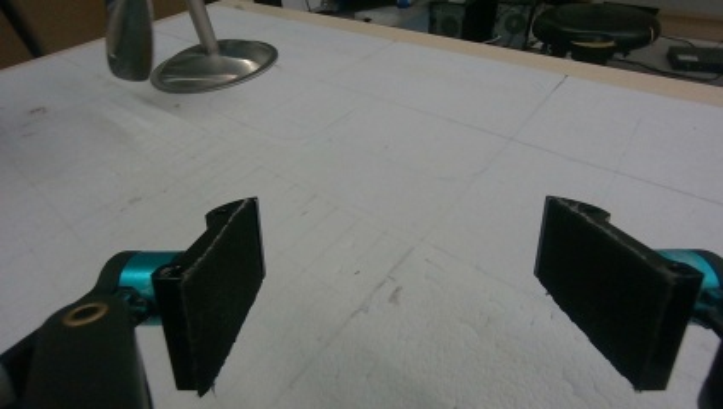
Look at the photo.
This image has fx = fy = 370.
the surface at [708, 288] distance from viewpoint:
68 mm
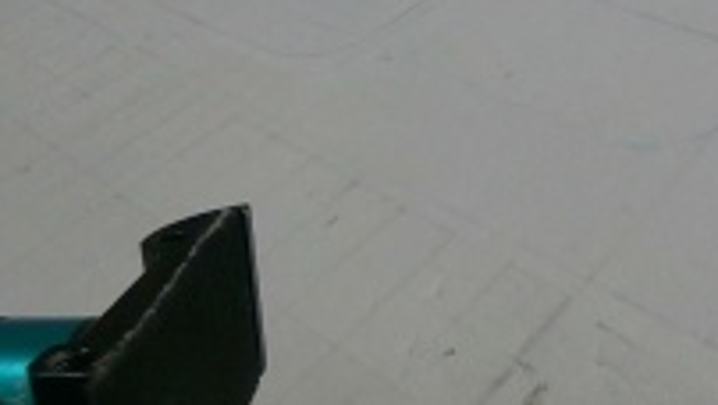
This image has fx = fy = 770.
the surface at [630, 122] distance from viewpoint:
239 mm
